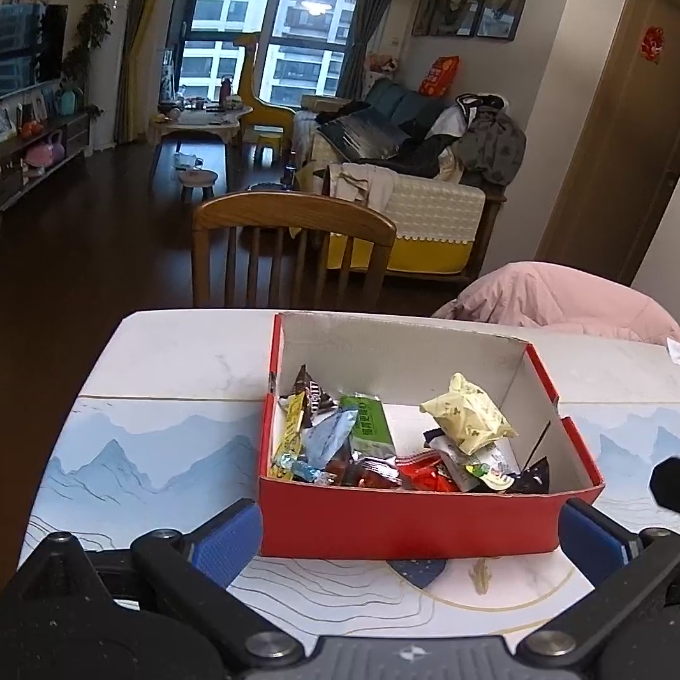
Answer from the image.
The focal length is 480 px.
If the aim is to nudge the pale yellow crumpled packet near [468, 414] so it ends up further from the wooden chair near [291, 212], should the gripper contact the pale yellow crumpled packet near [468, 414] on its left or right side from the camera's perspective? left
If the picture were reflected across its vertical centre line, is the green packet near [371, 426] then to the right or left of the pink-draped chair near [563, 302]? right
If someone who confuses left with right were asked to point at the object on the left here, which would they point at, the wooden chair near [291, 212] or the pink-draped chair near [563, 302]? the pink-draped chair
Which way, left or right, should you tell someone standing behind the camera and facing the same way to turn so the pale yellow crumpled packet near [468, 414] is straight ahead? right
